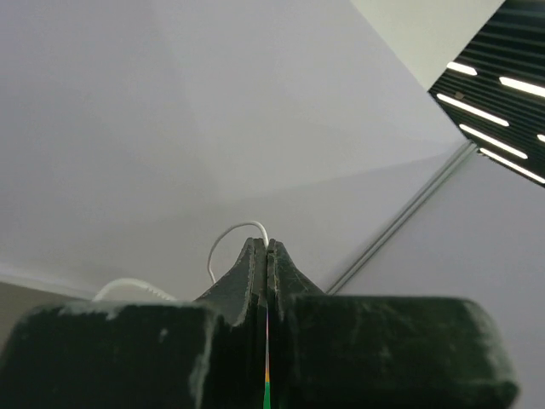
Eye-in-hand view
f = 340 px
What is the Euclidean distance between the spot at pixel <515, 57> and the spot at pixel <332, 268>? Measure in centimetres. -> Approximately 318.6 centimetres
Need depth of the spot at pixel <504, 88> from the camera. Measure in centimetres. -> Approximately 341.6 centimetres
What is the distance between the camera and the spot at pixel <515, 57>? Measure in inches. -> Approximately 119.6 inches
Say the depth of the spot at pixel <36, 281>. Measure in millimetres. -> Approximately 792 millimetres
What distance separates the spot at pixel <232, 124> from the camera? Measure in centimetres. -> Approximately 75.7 centimetres
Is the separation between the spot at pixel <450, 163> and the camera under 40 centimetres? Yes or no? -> No
